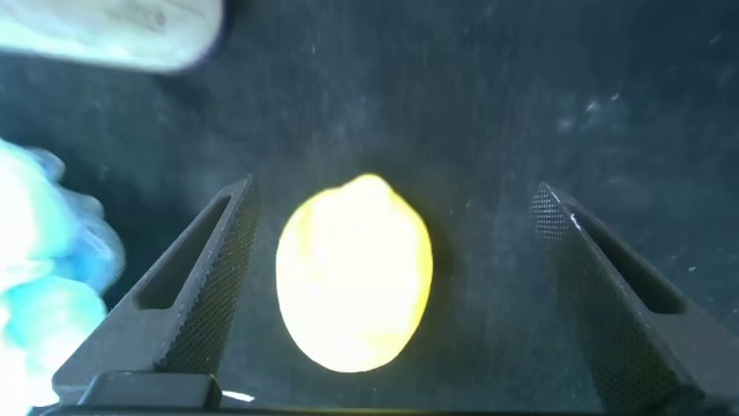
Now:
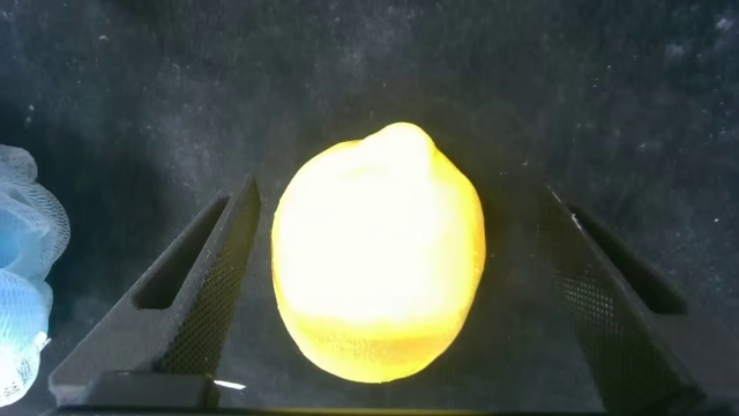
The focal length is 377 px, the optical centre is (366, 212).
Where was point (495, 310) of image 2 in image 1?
[457, 323]
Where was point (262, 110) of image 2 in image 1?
[274, 168]
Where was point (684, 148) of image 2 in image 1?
[583, 191]
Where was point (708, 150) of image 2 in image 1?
[601, 193]
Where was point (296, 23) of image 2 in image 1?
[298, 109]
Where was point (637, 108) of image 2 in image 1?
[545, 163]
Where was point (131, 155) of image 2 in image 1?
[175, 202]
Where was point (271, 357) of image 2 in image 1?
[277, 368]
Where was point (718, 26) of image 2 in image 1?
[589, 108]
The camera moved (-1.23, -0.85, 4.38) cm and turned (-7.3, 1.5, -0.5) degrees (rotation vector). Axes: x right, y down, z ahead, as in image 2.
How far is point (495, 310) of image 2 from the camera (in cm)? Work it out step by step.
In image 1: (457, 323)
Lens distortion: small
Without the rotation = (457, 323) rotated by (7.3, -1.5, 0.5) degrees = (443, 273)
Shift in x = 443 − 495 = -52 px
Pixels from centre = 443 − 366 = 77 px
Depth = (focal length × move right − pixels from centre × move ahead) / shift = (377 × (-1.23) − 77 × 4.38) / (-52) = (-463.71 − 337.26) / (-52) = -800.97 / (-52) = 15.4 cm
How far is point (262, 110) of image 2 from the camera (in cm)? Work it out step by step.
In image 1: (274, 168)
Lens distortion: small
Without the rotation = (274, 168) rotated by (7.3, -1.5, 0.5) degrees = (262, 117)
Shift in y = 117 − 110 = 7 px, too small to triangulate
Depth ≈ 13.2 cm
